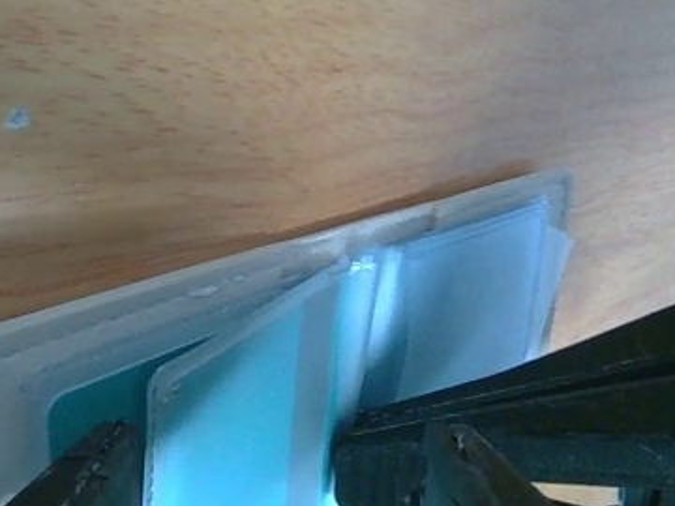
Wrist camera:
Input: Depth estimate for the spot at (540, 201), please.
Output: about 19.1 centimetres
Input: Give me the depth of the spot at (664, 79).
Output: about 24.2 centimetres
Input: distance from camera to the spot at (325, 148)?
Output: about 12.9 centimetres
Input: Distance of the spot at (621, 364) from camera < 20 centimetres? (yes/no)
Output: yes
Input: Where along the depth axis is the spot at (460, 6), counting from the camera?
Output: about 14.7 centimetres
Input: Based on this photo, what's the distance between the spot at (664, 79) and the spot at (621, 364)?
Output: about 13.8 centimetres
